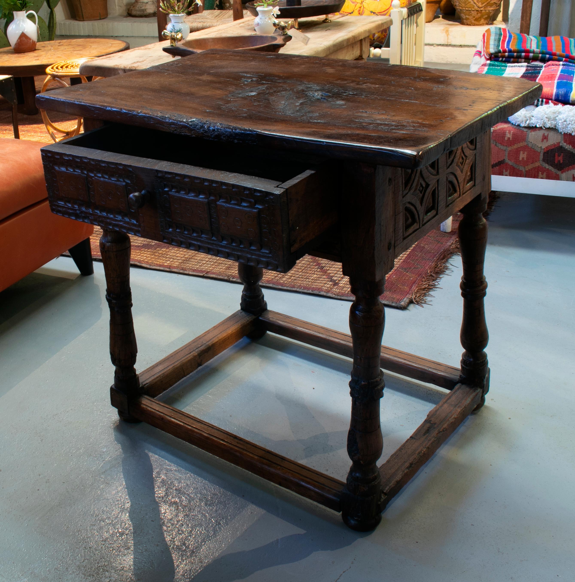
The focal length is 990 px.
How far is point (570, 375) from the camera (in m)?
2.631
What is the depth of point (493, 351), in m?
2.759
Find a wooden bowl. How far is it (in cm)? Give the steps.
Location: (229, 43)
Opposite edges: (163, 48), (290, 39)
Size in pixels = √((290 − 163)² + (48 − 39)²) = 127 px
True size ≈ 41.5 cm
Depth = focal length × true size / size in pixels = 990 × 41.5 / 127 = 323.5 cm
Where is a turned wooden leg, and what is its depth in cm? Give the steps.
Location: (364, 408)
Opposite edges: (361, 531), (368, 281)
Size in pixels = √((368 − 361)² + (531 − 281)²) = 250 px
True size ≈ 51.0 cm
Depth = focal length × true size / size in pixels = 990 × 51.0 / 250 = 202.0 cm
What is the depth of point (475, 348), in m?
2.428
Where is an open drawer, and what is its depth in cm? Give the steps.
Location: (195, 192)
Opposite edges: (43, 164), (336, 217)
Size in pixels = √((336 − 43)² + (217 − 164)²) = 298 px
True size ≈ 56.4 cm
Depth = focal length × true size / size in pixels = 990 × 56.4 / 298 = 187.4 cm
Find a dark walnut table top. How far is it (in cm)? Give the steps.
Location: (304, 102)
Opposite edges: (39, 95), (531, 102)
Size in pixels = √((531 − 39)² + (102 − 95)²) = 492 px
True size ≈ 99.4 cm
Depth = focal length × true size / size in pixels = 990 × 99.4 / 492 = 200.0 cm
